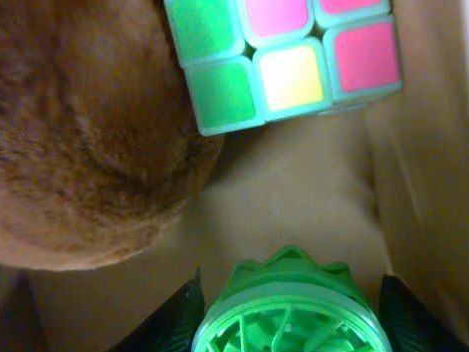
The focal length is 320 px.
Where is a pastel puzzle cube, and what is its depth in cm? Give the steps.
Location: (289, 59)
Edge pixels: (183, 68), (394, 30)
Span in pixels = √((394 - 183)² + (68 - 30)²) = 214 px
True span ≈ 5.7 cm
Distance = focal length · true span / span in pixels = 320 · 5.7 / 214 = 8.5 cm
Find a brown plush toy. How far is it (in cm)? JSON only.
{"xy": [90, 158], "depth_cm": 7.3}
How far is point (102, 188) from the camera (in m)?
0.08
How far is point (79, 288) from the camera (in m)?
0.17
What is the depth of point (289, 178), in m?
0.15
